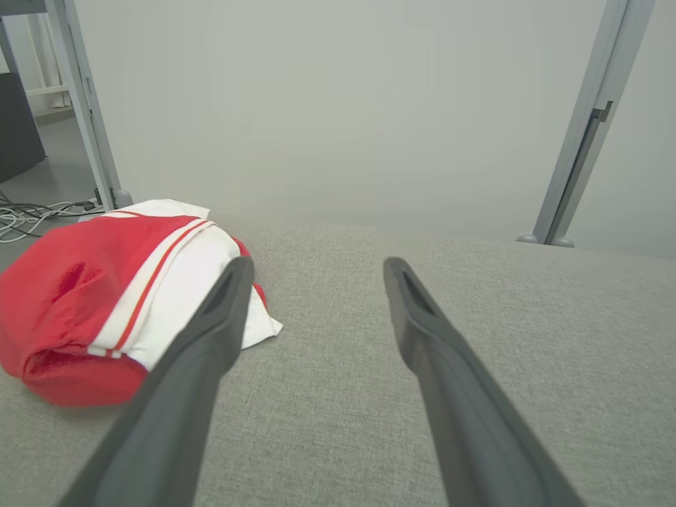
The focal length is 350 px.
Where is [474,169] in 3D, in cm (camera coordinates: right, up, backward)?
(26.5, 16.3, -66.8)

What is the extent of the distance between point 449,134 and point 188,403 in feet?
2.221

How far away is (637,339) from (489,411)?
300 mm

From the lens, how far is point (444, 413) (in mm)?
66

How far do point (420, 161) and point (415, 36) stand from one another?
0.720ft

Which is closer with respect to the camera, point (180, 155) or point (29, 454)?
point (29, 454)

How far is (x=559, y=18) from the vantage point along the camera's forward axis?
1.732 ft

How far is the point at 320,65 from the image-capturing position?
63.2cm

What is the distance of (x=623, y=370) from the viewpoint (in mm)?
244

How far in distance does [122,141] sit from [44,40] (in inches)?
111.70

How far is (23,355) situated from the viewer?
0.172 m

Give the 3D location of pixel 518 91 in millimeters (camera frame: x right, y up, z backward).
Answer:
(312, 281, -588)

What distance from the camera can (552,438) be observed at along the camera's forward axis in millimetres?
203

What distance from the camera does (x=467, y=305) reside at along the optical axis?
1.005 ft

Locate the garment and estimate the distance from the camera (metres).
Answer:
(105, 296), 0.200 metres

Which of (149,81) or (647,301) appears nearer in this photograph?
(647,301)

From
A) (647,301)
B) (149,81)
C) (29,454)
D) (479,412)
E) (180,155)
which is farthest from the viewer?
(180,155)

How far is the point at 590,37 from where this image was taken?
0.532 m
